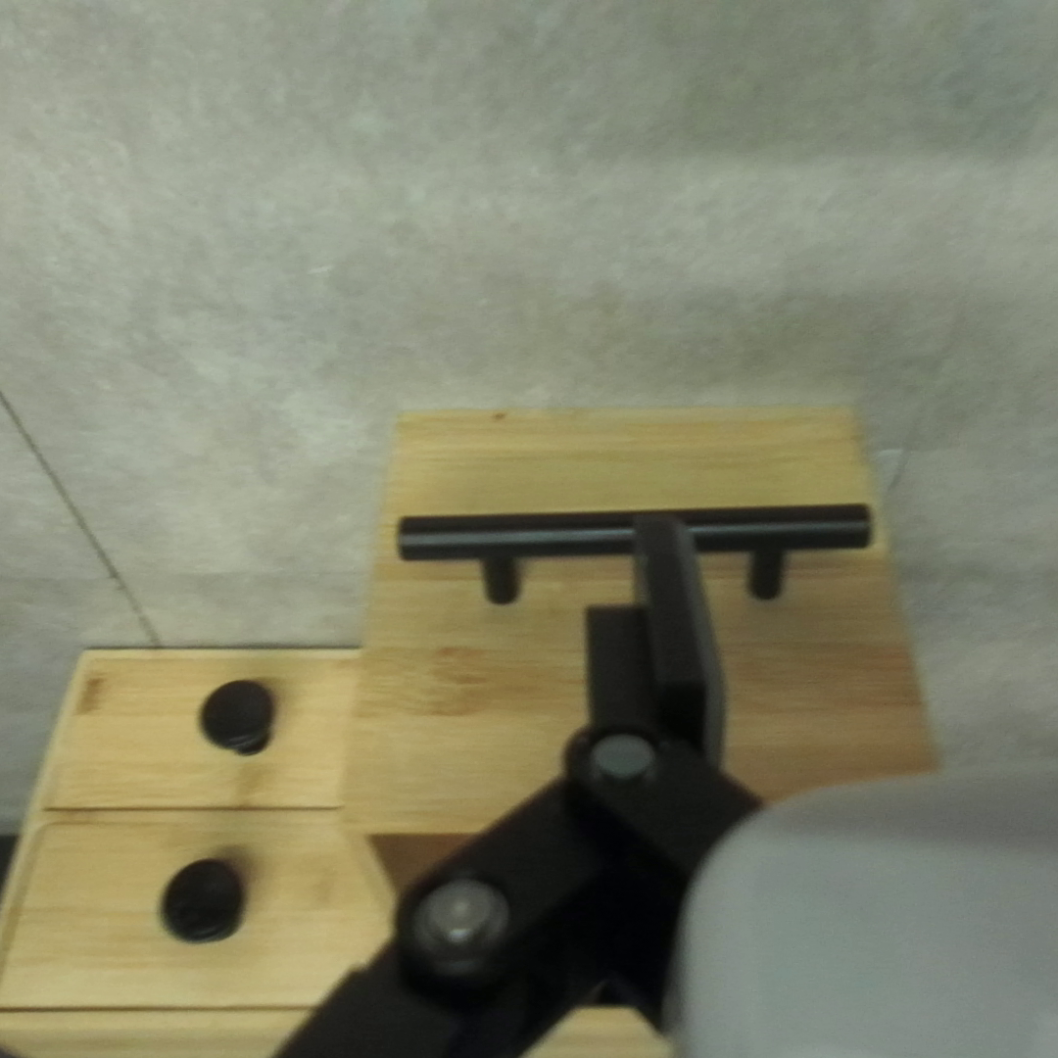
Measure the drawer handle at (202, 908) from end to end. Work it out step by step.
True span ≈ 3.0 cm
Edges: (202, 860), (202, 942)
Apparent span = 942 - 860 = 82 px
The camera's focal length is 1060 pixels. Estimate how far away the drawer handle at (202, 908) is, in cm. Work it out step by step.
Depth = focal length · true span / apparent span = 1060 · 3.0 / 82 = 38.8 cm
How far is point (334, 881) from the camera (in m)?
0.424
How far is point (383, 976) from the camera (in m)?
0.096
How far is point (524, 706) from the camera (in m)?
0.322
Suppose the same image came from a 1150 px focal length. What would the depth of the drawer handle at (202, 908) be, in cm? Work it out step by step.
Depth = focal length · true span / apparent span = 1150 · 3.0 / 82 = 42.1 cm
